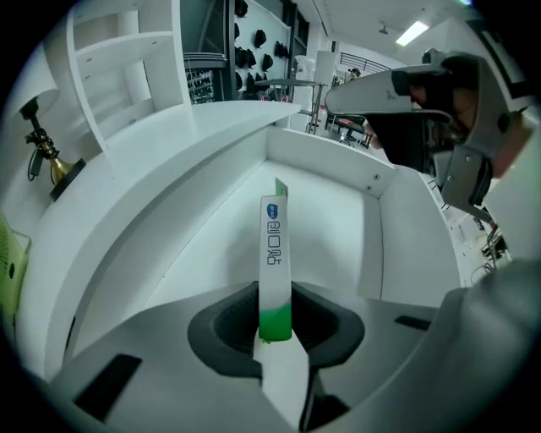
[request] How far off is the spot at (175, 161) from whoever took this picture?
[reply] 6.9 centimetres
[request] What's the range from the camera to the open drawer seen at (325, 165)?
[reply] 25.2 centimetres
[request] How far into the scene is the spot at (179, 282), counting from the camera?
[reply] 13.1 centimetres
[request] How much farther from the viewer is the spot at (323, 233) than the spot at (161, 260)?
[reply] 6.4 centimetres
